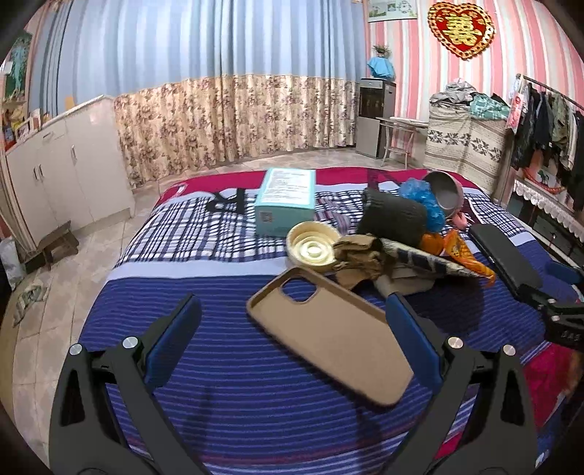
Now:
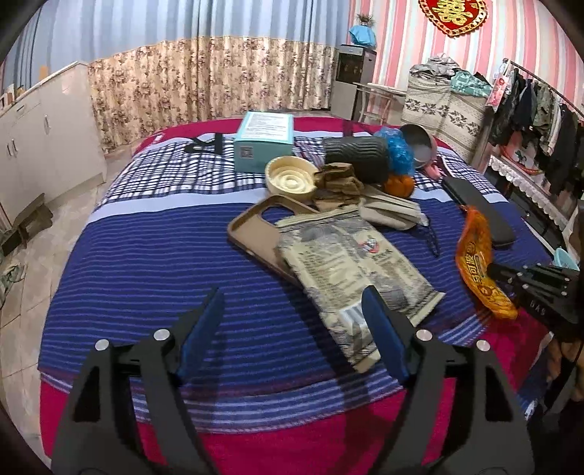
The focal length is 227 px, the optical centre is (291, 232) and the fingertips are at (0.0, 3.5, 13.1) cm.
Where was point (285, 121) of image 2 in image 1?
[306, 180]
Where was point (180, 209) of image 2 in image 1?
[200, 279]
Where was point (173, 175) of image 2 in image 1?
[194, 238]
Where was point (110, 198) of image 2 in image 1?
[131, 257]
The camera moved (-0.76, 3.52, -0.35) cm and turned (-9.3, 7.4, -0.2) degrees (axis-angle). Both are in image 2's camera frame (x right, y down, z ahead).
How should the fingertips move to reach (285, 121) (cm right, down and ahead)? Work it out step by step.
In image 1: (306, 180)
Lens distortion: too large to triangulate
Depth ≈ 29.0 cm
Right of the camera ≈ -0.9 cm
Down from the camera ≈ -15.5 cm
From the fingertips = (right, down, depth) - fingertips = (-0.9, -15.5, 29.0) - (0.0, 3.5, 13.1) = (-0.9, -19.0, 15.9) cm
If I closed now, would that point be between the fingertips? no
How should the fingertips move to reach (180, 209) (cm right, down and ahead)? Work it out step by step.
In image 1: (200, 279)
Lens distortion: too large to triangulate
Depth ≈ 20.6 cm
Right of the camera ≈ -11.1 cm
Down from the camera ≈ -2.3 cm
From the fingertips = (right, down, depth) - fingertips = (-11.1, -2.3, 20.6) - (0.0, 3.5, 13.1) = (-11.1, -5.8, 7.5) cm
If I closed now, would that point be between the fingertips? no
